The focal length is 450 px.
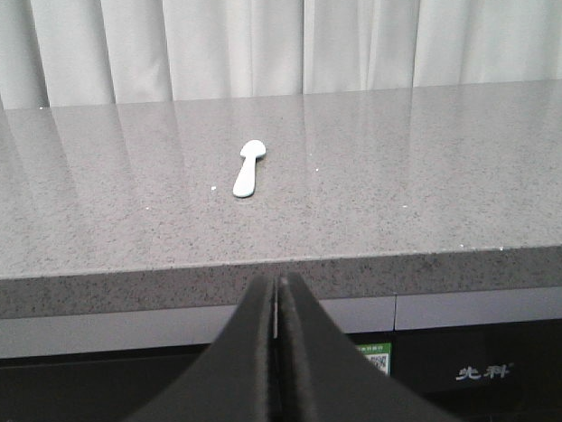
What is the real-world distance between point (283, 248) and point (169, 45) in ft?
2.16

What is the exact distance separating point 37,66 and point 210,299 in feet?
2.60

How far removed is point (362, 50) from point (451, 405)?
69.0cm

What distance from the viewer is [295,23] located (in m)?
0.87

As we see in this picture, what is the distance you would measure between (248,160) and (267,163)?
29 mm

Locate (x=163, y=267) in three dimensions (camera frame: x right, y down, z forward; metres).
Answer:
(-0.092, 0.044, 0.353)

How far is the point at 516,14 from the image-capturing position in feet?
2.93

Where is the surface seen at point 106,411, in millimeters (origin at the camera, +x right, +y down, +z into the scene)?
(-162, 186, 424)

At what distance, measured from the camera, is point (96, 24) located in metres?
0.86

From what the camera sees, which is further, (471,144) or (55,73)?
(55,73)

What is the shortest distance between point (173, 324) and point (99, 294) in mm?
66

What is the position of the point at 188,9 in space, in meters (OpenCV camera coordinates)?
(-0.179, -0.389, 0.849)

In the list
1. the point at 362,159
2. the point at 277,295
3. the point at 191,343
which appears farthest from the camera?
the point at 362,159

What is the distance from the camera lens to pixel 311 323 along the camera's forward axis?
0.09m

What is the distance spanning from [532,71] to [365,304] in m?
0.80

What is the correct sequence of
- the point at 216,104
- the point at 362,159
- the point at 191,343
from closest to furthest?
1. the point at 191,343
2. the point at 362,159
3. the point at 216,104

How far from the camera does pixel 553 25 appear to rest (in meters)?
0.90

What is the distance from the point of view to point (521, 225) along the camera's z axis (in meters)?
0.39

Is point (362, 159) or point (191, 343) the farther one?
point (362, 159)

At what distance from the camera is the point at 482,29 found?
904 mm

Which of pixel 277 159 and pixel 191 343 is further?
pixel 277 159

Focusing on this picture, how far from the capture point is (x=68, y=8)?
2.745ft

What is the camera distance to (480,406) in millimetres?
451
